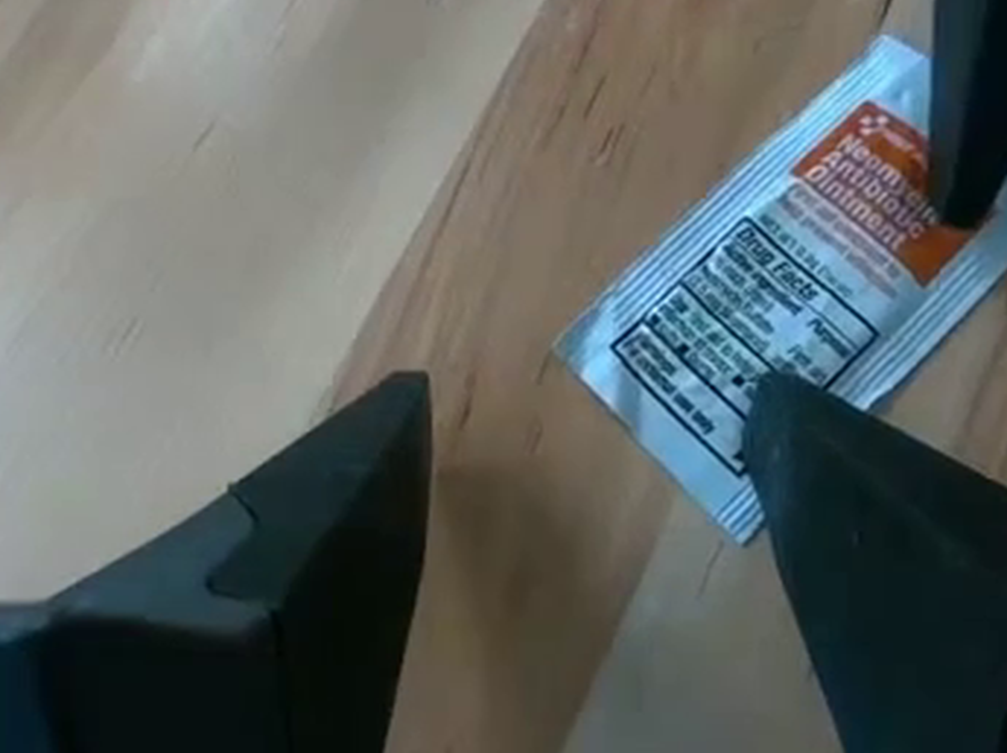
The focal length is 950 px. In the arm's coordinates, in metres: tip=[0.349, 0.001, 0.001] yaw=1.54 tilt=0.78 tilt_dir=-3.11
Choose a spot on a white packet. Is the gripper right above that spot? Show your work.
White packet: at (807, 281)
Spot straight below the gripper: (613, 431)
Error right in the image ≈ 0.023 m
Error up in the image ≈ 0.017 m
Image right, in the arm's axes = (cos(yaw), sin(yaw)) = (cos(1.54), sin(1.54)) = (0.031, 1.000)
Image up, in the arm's axes = (-sin(yaw), cos(yaw)) = (-1.000, 0.031)
Move = error right × image right + error up × image up = 0.023 × (0.031, 1.000) + 0.017 × (-1.000, 0.031) = (-0.016, 0.024) m
New position = tip + move = (0.349, 0.001) + (-0.016, 0.024) = (0.333, 0.025) m
Distance to move = √((-0.016)² + 0.024²) = 0.029 m
Lined up (within 0.02 m)? 0.029 ≥ 0.02, so no
